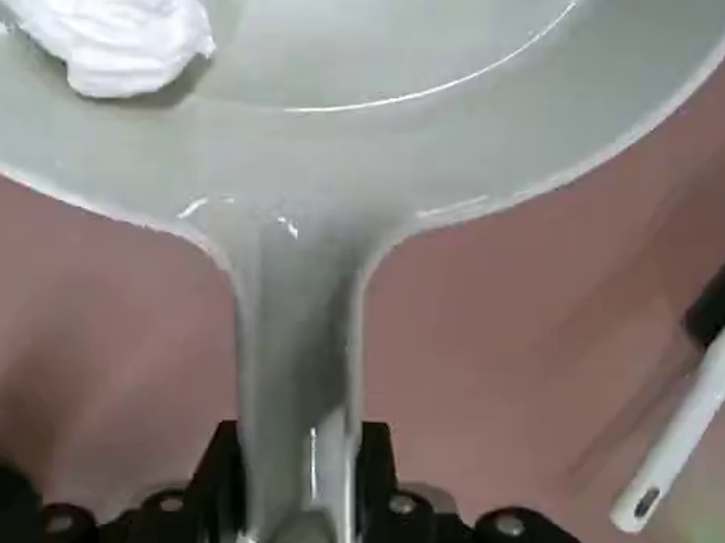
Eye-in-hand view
does the surface at x=420, y=183 sit further than 0.066 m away from the lens
Answer in JSON. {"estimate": true}
Estimate the camera's range to the surface at x=480, y=478. Give it in metres. Answer in JSON. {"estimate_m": 0.585}
How far does the surface at x=374, y=146 lie from the point of view of this shot, in metres? Answer in JSON. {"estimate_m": 0.167}
How do the surface at x=137, y=208 and the surface at x=544, y=97 compare, which is closer to the camera? Answer in JSON. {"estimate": "surface at x=137, y=208"}
How far does the surface at x=229, y=462 sit from the surface at x=374, y=146, in metres? Answer in JSON. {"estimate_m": 0.089}
Estimate depth: the surface at x=229, y=462. Give it in metres. Answer in JSON. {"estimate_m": 0.129}
Please report the distance between the lens and the surface at x=317, y=142. Give it in metres. Answer in JSON. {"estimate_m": 0.169}
